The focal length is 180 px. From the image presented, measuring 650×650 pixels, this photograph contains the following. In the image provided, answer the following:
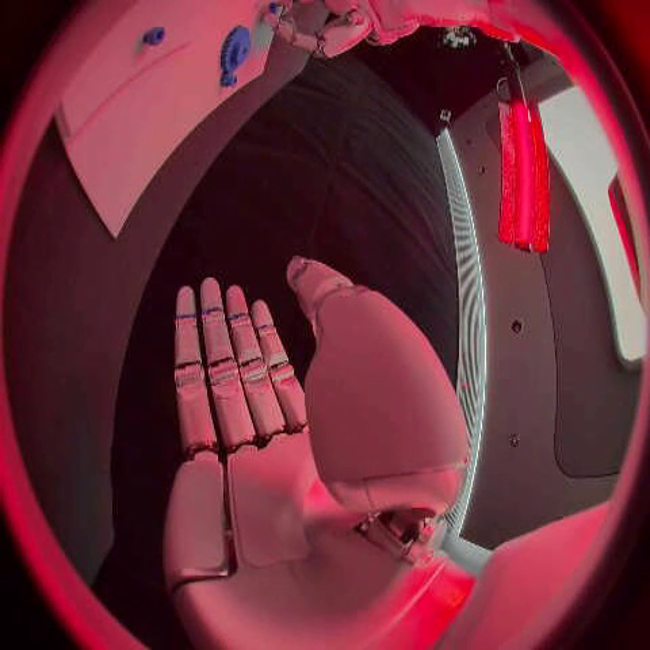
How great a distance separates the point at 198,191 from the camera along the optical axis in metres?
0.249

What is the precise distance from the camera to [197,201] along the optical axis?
0.247 metres
